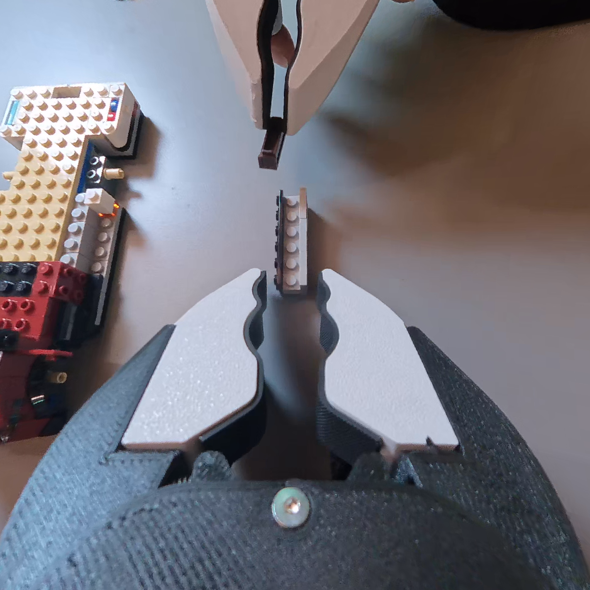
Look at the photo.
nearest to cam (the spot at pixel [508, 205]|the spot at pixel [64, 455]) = the spot at pixel [64, 455]
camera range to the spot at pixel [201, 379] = 8 centimeters
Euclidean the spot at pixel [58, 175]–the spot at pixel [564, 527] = 22 centimeters
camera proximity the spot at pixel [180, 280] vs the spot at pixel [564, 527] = the spot at pixel [564, 527]
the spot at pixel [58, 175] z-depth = 15 centimeters
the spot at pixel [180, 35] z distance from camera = 20 centimeters
